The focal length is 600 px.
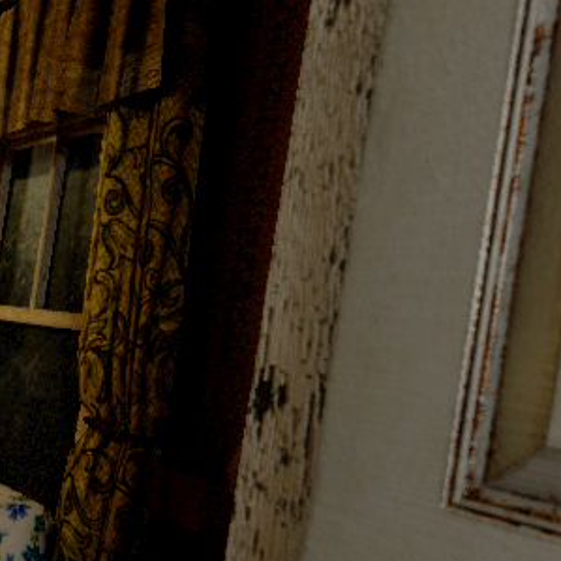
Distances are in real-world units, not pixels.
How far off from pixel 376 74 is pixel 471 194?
0.61 feet

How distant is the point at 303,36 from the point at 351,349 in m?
1.20

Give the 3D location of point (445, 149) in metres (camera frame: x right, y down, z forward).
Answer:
(0.16, -0.12, 0.64)

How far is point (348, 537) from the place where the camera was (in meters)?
0.60

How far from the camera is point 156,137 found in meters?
1.60

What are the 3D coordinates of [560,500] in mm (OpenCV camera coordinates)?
(235, 190, 523)

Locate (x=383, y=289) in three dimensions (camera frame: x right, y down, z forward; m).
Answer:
(0.10, 0.01, 0.64)

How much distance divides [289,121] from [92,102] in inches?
25.3

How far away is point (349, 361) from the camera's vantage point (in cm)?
64

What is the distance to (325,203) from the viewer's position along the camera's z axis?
744 millimetres

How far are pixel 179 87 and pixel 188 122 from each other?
0.10 meters

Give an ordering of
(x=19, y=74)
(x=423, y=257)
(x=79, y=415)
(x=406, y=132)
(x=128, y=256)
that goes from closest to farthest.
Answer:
(x=423, y=257), (x=406, y=132), (x=128, y=256), (x=79, y=415), (x=19, y=74)

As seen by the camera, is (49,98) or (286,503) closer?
(286,503)

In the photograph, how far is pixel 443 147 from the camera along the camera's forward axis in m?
0.64

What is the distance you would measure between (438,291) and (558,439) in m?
0.17

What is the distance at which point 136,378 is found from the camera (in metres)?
1.50

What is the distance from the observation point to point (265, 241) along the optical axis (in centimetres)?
157

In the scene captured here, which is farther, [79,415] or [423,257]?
[79,415]

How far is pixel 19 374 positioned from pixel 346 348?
6.37 feet

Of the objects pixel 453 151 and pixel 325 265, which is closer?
pixel 453 151

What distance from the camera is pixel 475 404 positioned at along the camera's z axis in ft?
1.88

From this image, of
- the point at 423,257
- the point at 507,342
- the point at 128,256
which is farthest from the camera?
the point at 128,256

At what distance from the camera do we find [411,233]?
636 millimetres
